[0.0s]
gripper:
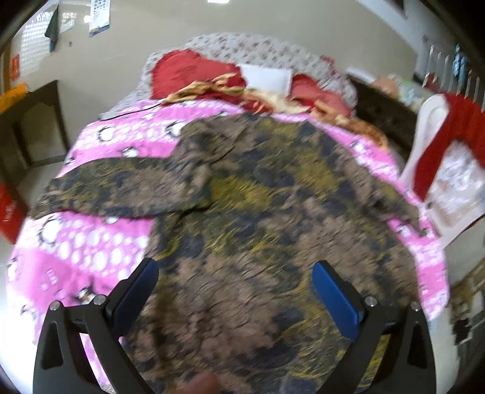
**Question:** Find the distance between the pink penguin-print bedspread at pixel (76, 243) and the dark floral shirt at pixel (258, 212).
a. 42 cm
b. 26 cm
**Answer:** b

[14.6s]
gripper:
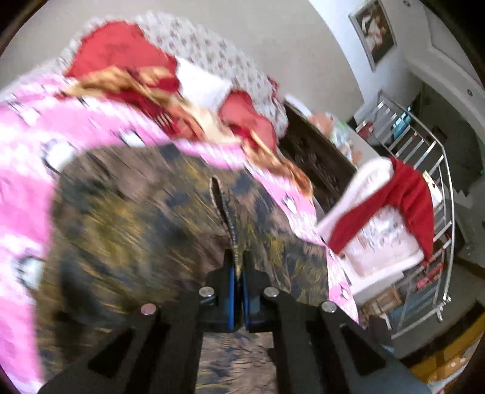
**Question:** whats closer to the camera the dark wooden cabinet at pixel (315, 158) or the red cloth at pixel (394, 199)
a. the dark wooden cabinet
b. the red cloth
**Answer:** b

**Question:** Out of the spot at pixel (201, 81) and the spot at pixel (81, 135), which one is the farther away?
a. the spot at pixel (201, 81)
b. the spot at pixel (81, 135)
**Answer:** a

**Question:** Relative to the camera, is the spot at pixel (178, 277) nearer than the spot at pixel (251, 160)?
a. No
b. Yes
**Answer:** b

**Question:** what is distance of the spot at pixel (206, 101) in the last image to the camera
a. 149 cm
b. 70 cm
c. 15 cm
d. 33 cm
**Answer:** b

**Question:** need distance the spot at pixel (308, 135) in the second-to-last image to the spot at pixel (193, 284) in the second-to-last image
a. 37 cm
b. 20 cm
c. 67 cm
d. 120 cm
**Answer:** a

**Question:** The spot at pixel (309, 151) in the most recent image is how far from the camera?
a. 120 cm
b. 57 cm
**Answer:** a

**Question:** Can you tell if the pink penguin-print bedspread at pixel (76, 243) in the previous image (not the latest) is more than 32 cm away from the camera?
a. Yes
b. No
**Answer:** b

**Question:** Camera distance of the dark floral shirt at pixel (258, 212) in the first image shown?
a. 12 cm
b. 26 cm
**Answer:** b

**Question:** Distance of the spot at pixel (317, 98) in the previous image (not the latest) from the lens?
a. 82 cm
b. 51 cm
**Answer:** a

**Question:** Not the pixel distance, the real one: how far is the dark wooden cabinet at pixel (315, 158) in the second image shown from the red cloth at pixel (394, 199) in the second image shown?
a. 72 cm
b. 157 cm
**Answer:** a

